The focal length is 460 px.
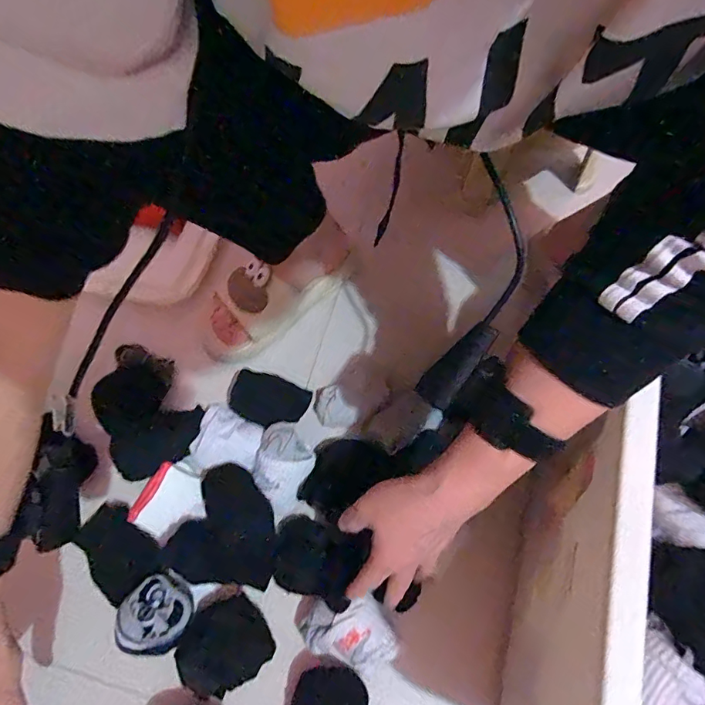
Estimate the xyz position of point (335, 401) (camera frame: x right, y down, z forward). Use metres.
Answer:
(-0.021, 0.060, 0.551)

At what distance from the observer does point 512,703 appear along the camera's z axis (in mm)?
408

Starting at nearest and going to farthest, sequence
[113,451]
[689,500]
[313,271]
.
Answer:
[689,500] → [113,451] → [313,271]

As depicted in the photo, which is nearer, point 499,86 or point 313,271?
point 499,86

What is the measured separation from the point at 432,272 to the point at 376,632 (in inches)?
18.08

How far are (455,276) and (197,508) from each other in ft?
1.50

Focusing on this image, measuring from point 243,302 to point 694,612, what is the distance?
0.53 meters

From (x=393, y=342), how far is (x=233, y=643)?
0.39m

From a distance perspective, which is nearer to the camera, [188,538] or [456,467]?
[456,467]

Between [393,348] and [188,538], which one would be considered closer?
[188,538]

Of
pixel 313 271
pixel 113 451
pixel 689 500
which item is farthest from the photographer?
pixel 313 271

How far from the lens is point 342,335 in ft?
2.06

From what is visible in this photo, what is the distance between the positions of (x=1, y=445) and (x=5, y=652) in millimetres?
182

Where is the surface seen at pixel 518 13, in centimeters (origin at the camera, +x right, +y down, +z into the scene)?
(7.5, -15.2, 22.1)

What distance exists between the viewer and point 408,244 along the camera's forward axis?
68.3 cm

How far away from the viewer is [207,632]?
0.44 meters

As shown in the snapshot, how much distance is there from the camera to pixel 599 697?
9.14 inches

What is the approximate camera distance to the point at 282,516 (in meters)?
0.48

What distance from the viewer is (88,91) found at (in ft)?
0.53

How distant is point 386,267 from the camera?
2.214 feet

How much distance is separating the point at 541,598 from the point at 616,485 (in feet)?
0.61

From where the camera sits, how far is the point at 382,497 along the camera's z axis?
1.172 ft

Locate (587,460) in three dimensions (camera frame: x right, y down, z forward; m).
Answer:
(0.201, 0.093, 0.398)
